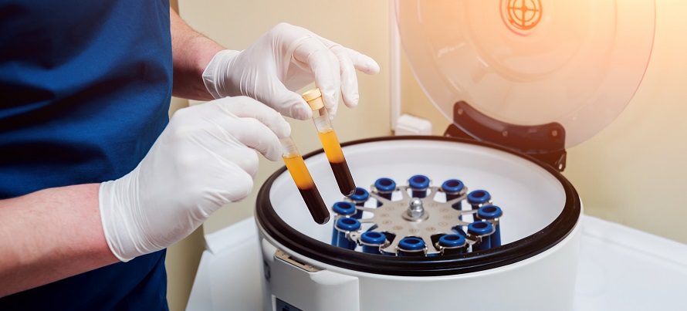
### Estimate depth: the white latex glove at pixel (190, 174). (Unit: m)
0.729 meters.

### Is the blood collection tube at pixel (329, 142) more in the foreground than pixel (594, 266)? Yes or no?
Yes.

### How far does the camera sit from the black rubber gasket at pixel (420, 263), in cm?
80.7 centimeters.

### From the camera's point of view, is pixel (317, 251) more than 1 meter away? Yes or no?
No.

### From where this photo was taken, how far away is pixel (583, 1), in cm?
97.7 centimeters.

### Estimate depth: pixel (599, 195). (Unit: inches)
45.3 inches.

